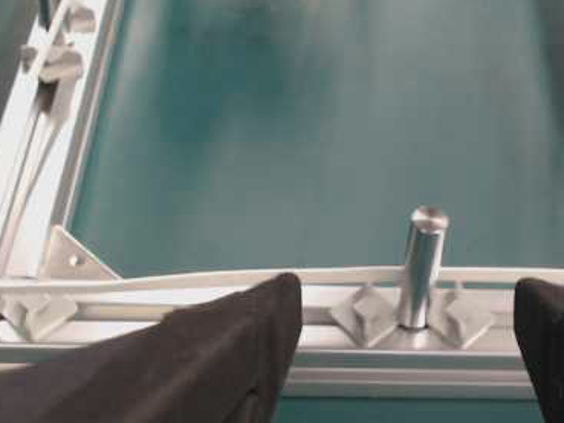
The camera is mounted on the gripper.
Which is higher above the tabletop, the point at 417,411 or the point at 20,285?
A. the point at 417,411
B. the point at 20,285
B
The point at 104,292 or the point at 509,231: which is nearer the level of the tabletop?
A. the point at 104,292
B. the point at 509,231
B
